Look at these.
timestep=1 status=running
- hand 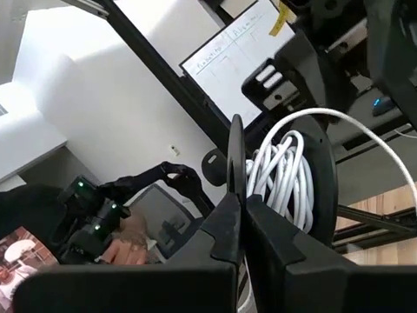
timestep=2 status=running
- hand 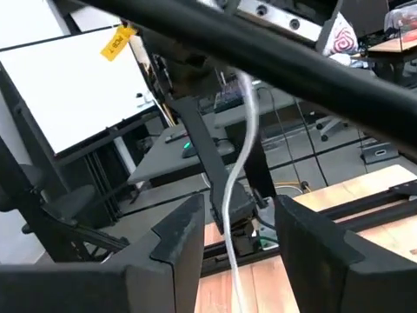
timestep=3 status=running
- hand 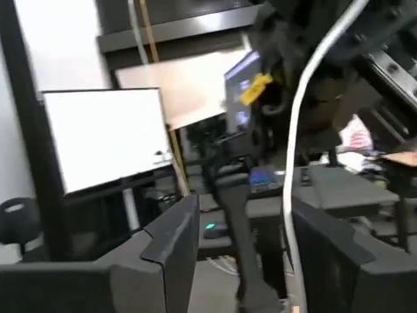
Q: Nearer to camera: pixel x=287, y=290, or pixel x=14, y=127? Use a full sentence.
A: Between pixel x=287, y=290 and pixel x=14, y=127, the one that comes first in depth is pixel x=287, y=290.
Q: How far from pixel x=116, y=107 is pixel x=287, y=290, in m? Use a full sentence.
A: Taking depth into account, pixel x=287, y=290 and pixel x=116, y=107 are 2.46 meters apart.
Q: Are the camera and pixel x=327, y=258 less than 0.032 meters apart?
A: No
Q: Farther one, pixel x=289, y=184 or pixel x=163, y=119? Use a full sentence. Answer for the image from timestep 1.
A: Measured from the camera, the farther of pixel x=289, y=184 and pixel x=163, y=119 is pixel x=163, y=119.
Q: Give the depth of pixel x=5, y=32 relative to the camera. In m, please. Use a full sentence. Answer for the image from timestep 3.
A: The z-distance from the camera to pixel x=5, y=32 is 0.51 meters.
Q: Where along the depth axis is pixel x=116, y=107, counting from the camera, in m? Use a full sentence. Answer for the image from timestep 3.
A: In camera coordinates, pixel x=116, y=107 has a depth of 2.83 meters.
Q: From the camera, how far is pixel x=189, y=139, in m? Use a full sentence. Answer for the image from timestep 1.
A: The distance between the camera and pixel x=189, y=139 comes out to 3.22 meters.
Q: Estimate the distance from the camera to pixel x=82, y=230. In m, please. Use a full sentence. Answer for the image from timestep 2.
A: The distance from the camera to pixel x=82, y=230 is 0.57 meters.
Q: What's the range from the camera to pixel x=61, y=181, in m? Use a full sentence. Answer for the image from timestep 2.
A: From where the picture was taken, pixel x=61, y=181 is about 2.43 meters away.
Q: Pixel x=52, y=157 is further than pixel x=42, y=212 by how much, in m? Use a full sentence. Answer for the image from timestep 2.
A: From the viewpoint, pixel x=52, y=157 is farther than pixel x=42, y=212 by approximately 1.86 meters.
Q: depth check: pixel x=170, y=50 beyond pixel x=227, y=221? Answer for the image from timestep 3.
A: Yes
